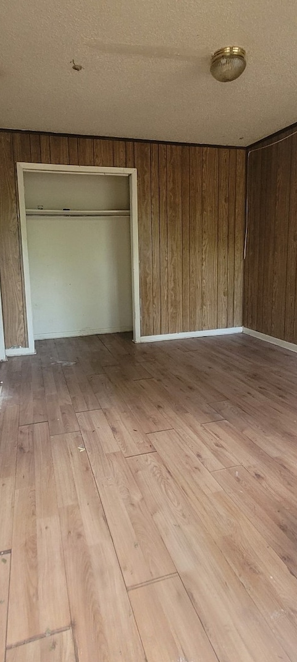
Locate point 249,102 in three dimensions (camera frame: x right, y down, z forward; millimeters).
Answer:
(888, -2025, 2848)

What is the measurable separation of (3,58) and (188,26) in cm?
120

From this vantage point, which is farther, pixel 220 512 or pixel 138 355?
pixel 138 355

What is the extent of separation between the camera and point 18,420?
2.44 metres

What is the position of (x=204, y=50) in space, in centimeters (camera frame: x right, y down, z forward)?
(36, -180, 203)

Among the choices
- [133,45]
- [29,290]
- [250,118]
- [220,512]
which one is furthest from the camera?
[29,290]

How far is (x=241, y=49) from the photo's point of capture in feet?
6.59

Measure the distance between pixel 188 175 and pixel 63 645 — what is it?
420cm

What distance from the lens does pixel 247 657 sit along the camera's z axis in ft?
3.52

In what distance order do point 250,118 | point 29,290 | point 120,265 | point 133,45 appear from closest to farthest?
point 133,45 < point 250,118 < point 29,290 < point 120,265

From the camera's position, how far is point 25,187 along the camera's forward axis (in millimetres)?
4129

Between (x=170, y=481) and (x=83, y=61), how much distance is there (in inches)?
103

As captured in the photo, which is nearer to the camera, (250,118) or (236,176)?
(250,118)

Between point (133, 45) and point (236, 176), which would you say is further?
point (236, 176)

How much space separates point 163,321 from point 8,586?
339cm

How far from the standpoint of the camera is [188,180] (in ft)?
13.4

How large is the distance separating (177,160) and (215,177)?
55 cm

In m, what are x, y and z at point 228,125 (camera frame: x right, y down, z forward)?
(0.85, -2.17, 3.42)

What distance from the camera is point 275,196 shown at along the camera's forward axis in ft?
12.8

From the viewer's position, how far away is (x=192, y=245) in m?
4.31

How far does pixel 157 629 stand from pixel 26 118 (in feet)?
12.3

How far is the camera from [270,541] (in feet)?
4.76

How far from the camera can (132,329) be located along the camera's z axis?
16.0 ft
